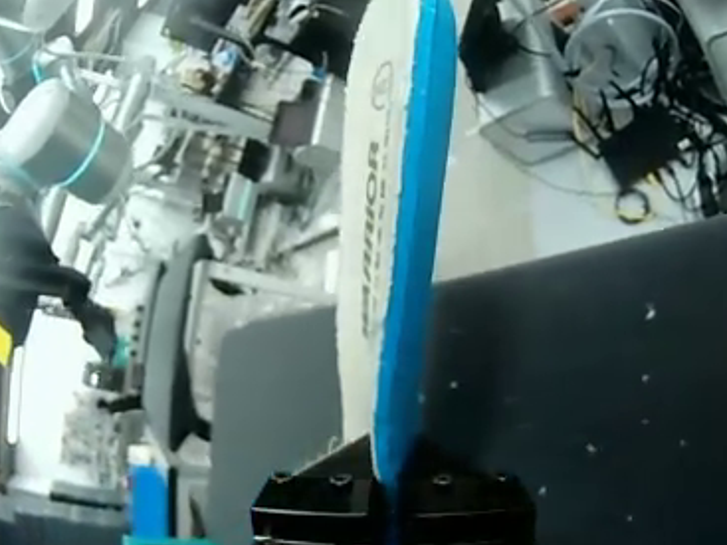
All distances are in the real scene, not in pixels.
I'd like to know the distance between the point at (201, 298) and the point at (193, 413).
From the point at (201, 298) to the point at (193, 413) it is 36.6 centimetres.
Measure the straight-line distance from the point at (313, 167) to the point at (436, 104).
The actual distance between the point at (313, 167) and the point at (436, 104) is close to 208.5 centimetres.
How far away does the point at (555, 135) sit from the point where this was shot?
The point at (555, 135) sits 86.8 centimetres from the camera.
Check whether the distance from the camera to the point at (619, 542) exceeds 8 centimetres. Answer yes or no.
yes
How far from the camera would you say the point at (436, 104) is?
From the lens, the point at (436, 104) is about 7.2 centimetres away.
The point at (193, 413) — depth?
By my estimate, the point at (193, 413) is 119.6 centimetres from the camera.
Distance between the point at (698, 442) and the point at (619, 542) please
From the point at (698, 442) to the point at (619, 542) it is 5.7 centimetres.
